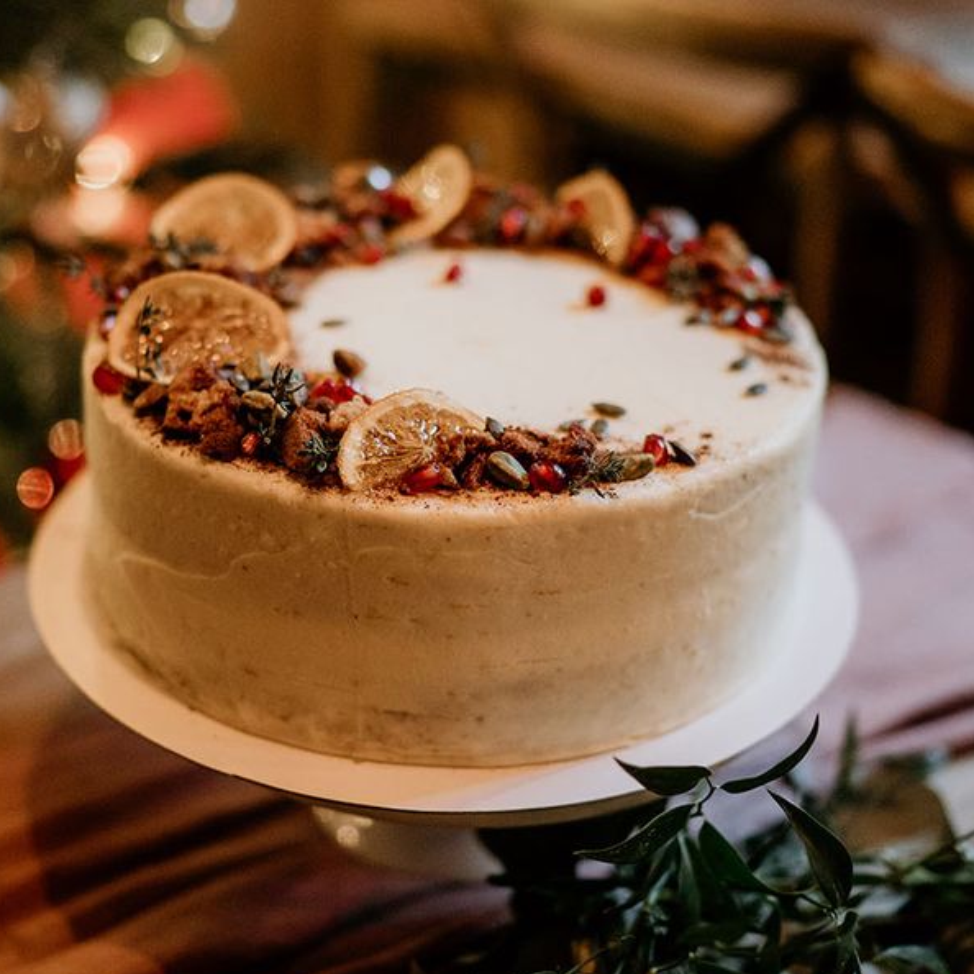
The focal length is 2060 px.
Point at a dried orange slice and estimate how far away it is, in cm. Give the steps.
Position in the image: (194, 325)
Edges: (107, 336), (286, 317)
Size in the image = sqrt((286 - 107)^2 + (336 - 317)^2) = 180 px
Physical size: about 6.1 cm
Depth = focal length * physical size / size in the image = 2060 * 6.1 / 180 = 69.8 cm
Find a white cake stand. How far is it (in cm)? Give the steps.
Position in the image: (441, 797)
Edges: (61, 666), (789, 719)
Size in the image = sqrt((789 - 61)^2 + (719 - 666)^2) = 730 px
Physical size: about 24.5 cm
Depth = focal length * physical size / size in the image = 2060 * 24.5 / 730 = 69.1 cm
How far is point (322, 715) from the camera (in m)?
0.662
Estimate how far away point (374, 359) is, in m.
0.702
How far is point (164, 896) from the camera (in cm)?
72.7
